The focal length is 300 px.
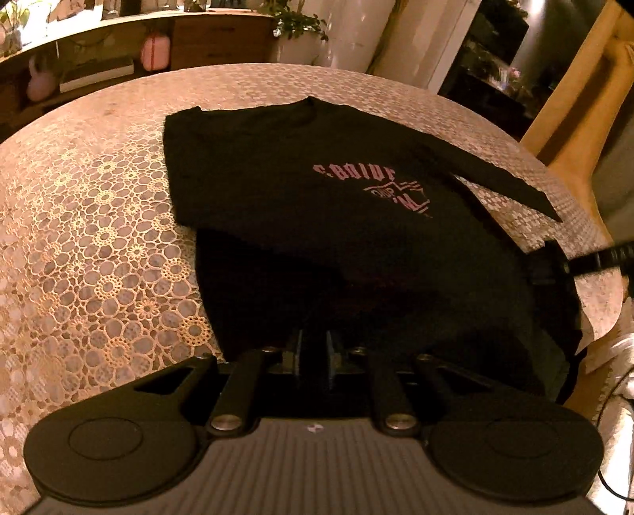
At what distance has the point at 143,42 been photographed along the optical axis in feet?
3.046

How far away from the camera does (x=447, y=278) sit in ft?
0.709

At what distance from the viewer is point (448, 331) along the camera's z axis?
0.184 meters

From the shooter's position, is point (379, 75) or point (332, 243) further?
point (379, 75)

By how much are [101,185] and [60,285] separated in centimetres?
10.1

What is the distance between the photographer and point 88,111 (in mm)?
261

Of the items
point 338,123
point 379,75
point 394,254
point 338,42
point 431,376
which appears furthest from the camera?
point 379,75

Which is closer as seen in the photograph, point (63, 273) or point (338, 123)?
point (63, 273)

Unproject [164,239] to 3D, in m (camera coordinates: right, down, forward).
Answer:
(-0.103, -0.016, 0.185)

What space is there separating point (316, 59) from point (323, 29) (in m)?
0.219

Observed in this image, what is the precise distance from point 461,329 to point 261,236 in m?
0.154

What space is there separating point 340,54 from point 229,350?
5.830 feet

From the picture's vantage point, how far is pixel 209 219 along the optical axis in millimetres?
193

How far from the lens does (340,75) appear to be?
52.4 centimetres

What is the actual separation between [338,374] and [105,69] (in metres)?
1.637

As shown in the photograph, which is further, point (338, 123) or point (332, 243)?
point (338, 123)

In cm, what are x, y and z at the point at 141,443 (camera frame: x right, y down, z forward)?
(-3.7, 3.9, 4.6)

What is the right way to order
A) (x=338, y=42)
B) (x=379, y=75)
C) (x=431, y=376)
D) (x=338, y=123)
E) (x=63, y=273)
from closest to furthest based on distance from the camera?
(x=431, y=376), (x=63, y=273), (x=338, y=123), (x=338, y=42), (x=379, y=75)

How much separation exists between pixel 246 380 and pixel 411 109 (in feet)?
1.887

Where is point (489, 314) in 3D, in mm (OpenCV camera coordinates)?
(141, 42, 203)

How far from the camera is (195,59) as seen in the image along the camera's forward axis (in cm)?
108.7

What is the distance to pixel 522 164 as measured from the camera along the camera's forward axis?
0.544m

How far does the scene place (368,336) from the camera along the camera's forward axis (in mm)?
166
